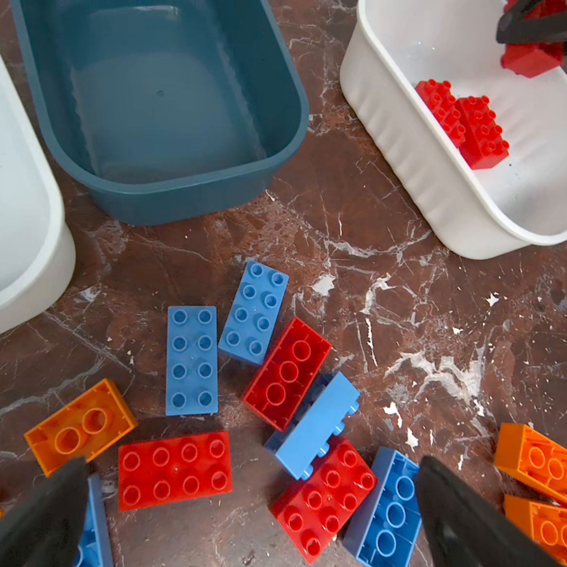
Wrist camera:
If the robot picked up the small orange plastic brick at (x=92, y=423), it would carry it to the blue brick at (x=244, y=337) by moving it to the right in the frame.
In this shot, the vertical image direction of the blue brick at (x=244, y=337) with respect to the small orange plastic brick at (x=92, y=423) is up.
